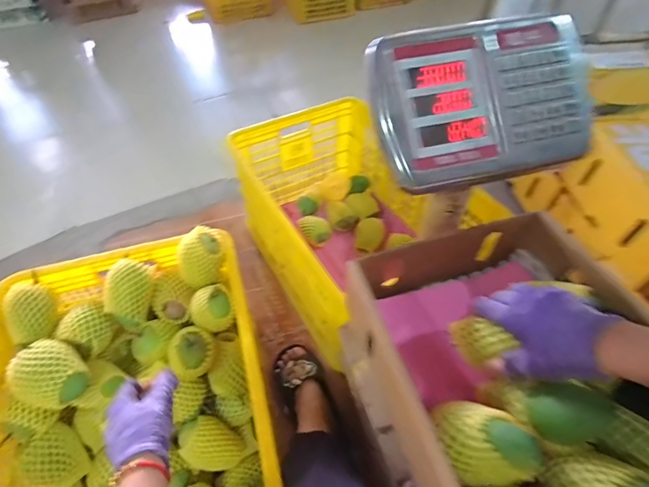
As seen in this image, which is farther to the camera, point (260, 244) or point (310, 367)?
point (260, 244)

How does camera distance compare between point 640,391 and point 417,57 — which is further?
point 417,57

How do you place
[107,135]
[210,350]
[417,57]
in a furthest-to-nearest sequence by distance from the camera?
[107,135] > [210,350] > [417,57]

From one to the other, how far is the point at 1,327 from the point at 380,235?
829 mm

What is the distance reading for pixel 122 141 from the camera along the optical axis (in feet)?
6.65

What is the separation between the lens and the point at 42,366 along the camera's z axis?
518 mm

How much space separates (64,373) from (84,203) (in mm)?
2010

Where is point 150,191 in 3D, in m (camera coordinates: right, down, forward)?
(-1.040, -0.307, 2.150)

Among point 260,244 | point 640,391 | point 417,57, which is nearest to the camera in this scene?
point 640,391

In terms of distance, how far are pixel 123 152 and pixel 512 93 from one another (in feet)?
7.15

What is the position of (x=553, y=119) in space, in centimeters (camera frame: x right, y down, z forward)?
(24.7, -13.4, 40.7)

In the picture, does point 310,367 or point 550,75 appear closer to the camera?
point 550,75

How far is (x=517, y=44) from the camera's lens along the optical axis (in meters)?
0.40

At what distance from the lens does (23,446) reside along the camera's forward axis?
0.55 metres

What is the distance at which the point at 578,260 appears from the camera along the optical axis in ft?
1.45

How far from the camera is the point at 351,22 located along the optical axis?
6.222 ft

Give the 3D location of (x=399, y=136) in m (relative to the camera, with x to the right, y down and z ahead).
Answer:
(0.076, -0.111, 0.383)

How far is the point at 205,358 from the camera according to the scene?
594 mm

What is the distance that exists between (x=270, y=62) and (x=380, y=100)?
231.7cm

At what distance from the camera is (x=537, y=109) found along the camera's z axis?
15.80 inches

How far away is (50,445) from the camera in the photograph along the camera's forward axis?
55.4cm

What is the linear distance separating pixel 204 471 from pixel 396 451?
34.8cm

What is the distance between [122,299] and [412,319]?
1.544 ft
